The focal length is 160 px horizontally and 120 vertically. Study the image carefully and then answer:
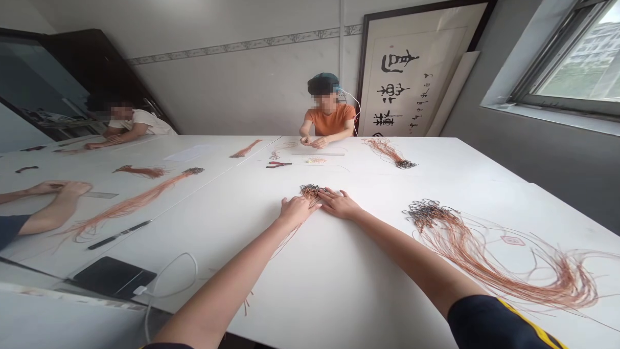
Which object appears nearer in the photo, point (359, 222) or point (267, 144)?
point (359, 222)

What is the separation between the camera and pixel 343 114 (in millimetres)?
1075

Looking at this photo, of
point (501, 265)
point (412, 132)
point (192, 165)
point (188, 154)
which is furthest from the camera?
point (412, 132)

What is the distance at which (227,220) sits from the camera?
497 mm

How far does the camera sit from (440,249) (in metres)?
0.368

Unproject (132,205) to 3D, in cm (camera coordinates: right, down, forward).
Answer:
(-67.3, 15.5, 65.5)

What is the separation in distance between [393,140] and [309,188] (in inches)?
30.75

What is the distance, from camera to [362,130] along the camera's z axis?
1.952m

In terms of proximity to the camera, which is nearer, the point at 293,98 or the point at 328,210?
the point at 328,210

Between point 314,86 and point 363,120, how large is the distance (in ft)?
3.745

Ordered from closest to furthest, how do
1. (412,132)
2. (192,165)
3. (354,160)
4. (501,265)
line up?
(501,265) < (354,160) < (192,165) < (412,132)

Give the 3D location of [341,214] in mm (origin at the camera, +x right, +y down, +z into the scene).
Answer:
(90, 152, 459)

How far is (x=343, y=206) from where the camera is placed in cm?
46.7

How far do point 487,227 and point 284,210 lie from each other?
1.781 feet

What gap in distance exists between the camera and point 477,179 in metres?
0.583

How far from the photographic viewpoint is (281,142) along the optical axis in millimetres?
1140

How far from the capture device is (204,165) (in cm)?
90.2

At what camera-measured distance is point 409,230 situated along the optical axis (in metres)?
0.418

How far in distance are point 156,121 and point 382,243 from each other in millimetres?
2385

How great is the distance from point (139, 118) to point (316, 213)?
7.016 feet

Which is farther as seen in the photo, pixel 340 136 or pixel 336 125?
pixel 336 125

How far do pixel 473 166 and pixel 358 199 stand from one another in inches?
22.82

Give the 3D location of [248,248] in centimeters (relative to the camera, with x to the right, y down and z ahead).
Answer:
(-12.2, 19.5, 33.5)
